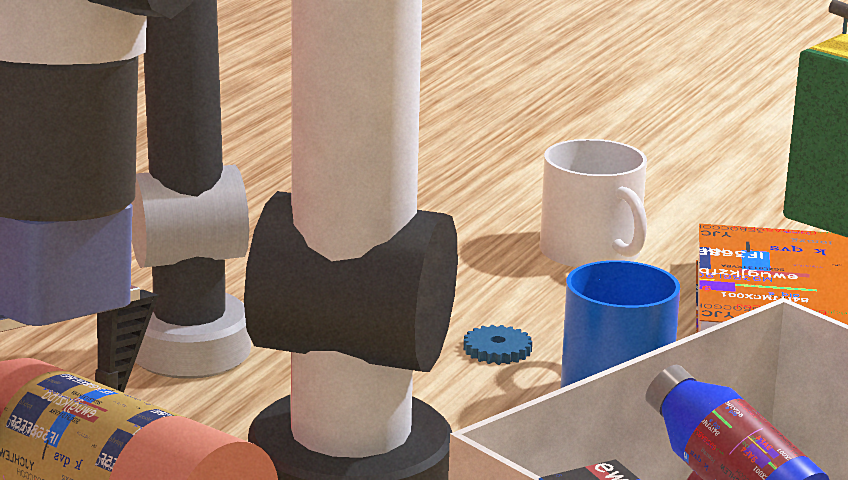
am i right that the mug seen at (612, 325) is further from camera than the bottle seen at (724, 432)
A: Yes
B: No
A: Yes
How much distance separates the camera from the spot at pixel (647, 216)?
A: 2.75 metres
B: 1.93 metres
B: 1.93 metres
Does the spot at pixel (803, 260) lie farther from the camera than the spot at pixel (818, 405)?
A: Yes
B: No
A: Yes
